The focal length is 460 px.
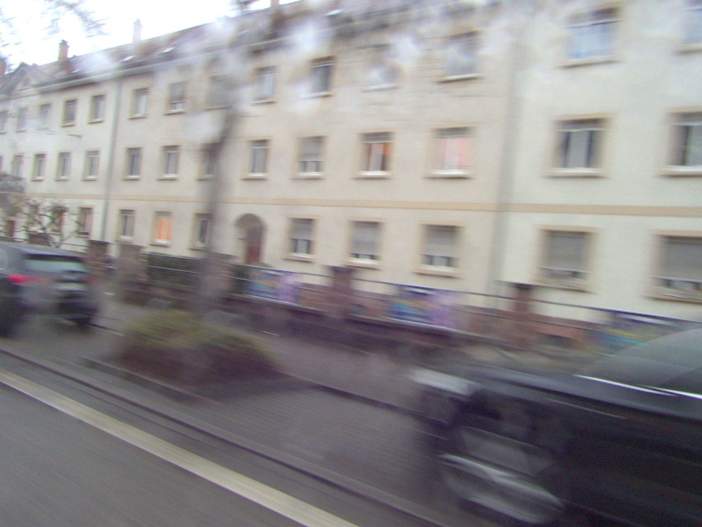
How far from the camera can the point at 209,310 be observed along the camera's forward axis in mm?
6089

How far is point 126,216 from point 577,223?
20.3 m

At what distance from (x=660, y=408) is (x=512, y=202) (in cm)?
1162

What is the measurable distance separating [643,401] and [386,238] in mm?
12933

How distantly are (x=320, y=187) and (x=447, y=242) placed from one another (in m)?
5.25

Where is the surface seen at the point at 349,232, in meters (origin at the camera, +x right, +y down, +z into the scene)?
(-0.07, -1.03, 16.51)

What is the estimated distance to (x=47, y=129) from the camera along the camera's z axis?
27526mm

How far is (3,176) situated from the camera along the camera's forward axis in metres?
27.1

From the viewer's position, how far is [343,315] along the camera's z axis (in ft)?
31.0

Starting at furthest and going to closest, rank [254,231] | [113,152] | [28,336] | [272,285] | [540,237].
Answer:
[113,152], [254,231], [540,237], [272,285], [28,336]

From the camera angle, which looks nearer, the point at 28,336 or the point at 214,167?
the point at 214,167

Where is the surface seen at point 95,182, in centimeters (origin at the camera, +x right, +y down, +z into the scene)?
(-1361, -414, 2425)

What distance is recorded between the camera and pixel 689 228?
466 inches

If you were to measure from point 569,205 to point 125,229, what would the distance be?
67.4ft

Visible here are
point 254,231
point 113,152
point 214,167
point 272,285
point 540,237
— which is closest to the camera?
point 214,167

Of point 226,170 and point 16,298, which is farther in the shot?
point 16,298

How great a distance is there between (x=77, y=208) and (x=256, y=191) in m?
12.8

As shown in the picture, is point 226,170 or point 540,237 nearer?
point 226,170

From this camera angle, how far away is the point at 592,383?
310cm

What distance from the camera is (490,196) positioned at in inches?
561

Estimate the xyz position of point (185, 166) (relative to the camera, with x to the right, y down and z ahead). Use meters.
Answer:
(-7.56, -4.25, 21.03)

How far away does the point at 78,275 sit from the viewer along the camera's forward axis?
7.81 meters

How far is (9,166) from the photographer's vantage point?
95.8 feet
